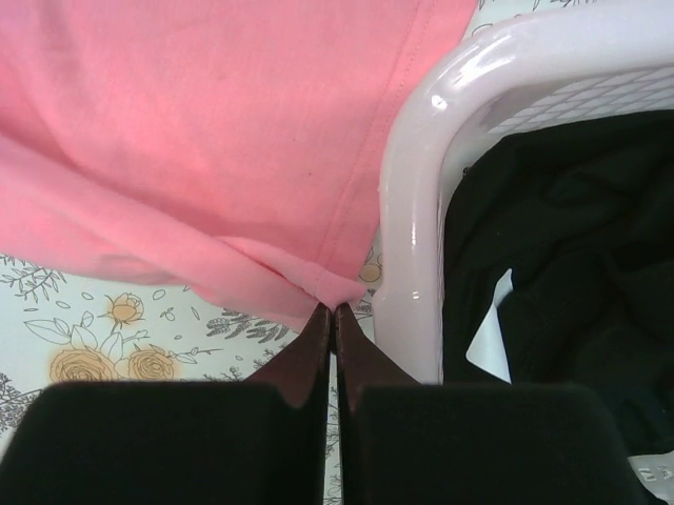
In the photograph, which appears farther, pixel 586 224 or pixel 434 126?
pixel 586 224

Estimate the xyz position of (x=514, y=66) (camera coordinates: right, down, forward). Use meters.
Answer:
(0.046, -0.049, 0.106)

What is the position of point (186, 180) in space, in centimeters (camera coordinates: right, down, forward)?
(-7.3, -3.7, 20.1)

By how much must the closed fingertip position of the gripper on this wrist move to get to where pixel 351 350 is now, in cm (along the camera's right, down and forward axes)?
(0.5, 0.3, -5.2)

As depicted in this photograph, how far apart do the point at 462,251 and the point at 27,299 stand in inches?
9.23

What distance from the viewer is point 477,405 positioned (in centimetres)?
3.2

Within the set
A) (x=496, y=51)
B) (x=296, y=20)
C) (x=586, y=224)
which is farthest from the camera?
(x=586, y=224)

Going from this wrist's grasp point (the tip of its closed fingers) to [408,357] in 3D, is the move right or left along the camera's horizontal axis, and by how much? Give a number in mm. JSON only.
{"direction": "right", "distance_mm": 25}

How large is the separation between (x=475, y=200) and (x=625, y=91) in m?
0.073

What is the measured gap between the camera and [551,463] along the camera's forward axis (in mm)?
30

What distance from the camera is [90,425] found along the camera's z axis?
3.2cm

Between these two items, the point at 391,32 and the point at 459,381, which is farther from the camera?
the point at 459,381

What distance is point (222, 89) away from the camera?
0.187m

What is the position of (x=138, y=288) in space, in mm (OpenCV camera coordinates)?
(-107, 17, 222)

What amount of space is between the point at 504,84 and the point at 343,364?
0.084m

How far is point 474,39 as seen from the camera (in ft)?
0.347

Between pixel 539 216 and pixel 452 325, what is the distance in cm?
6.9

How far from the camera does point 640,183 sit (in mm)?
188

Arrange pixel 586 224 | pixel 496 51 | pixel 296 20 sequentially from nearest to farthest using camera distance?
pixel 496 51
pixel 296 20
pixel 586 224

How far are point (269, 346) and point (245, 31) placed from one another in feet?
0.523

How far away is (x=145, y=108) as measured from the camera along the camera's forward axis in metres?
0.190

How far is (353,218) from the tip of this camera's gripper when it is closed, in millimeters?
71

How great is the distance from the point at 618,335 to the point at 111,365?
276mm

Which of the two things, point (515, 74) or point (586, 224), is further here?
point (586, 224)

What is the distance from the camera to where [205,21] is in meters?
0.178

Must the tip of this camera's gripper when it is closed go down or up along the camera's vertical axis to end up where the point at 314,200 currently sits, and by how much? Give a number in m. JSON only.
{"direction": "up", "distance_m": 0.047}

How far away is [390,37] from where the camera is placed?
18.1 centimetres
